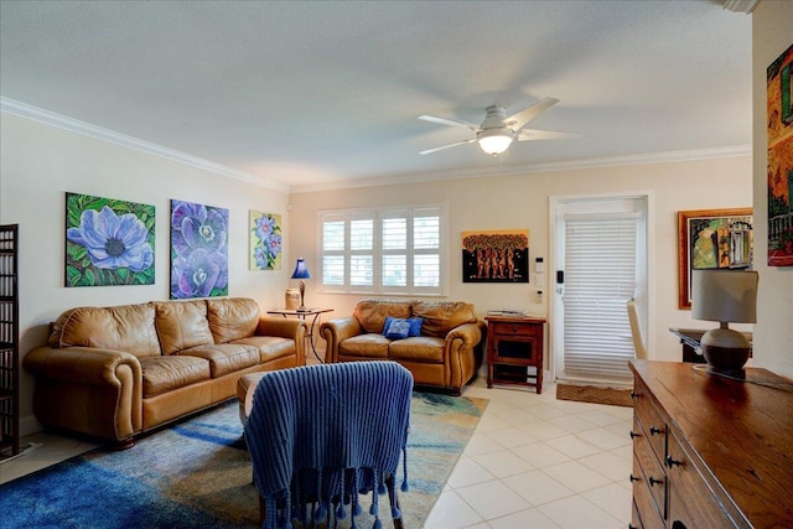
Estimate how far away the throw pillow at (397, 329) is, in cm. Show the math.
Edges: (384, 333), (409, 333)
Real size: about 28.0 cm
Apparent size = 409 - 384 = 25 px
Focal length: about 420 px
Depth = focal length * real size / apparent size = 420 * 28.0 / 25 = 470.4 cm
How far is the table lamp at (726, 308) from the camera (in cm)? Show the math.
Edges: (726, 268), (721, 374)
Real size: about 39.9 cm
Apparent size = sqrt((726 - 721)^2 + (374 - 268)^2) = 106 px
Depth = focal length * real size / apparent size = 420 * 39.9 / 106 = 158.1 cm
